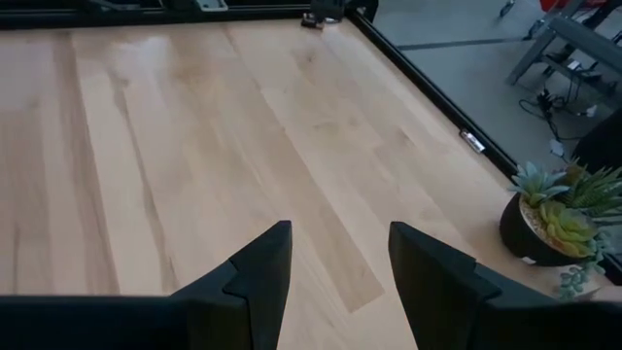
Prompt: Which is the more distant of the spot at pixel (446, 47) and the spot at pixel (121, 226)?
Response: spot at pixel (446, 47)

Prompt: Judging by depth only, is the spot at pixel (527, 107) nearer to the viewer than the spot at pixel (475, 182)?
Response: no

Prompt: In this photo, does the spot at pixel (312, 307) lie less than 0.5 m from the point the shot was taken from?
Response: yes

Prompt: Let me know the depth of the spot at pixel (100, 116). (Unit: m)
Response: 0.398

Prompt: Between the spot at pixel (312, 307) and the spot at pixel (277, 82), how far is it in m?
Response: 0.360

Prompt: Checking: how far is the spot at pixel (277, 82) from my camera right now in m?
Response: 0.520

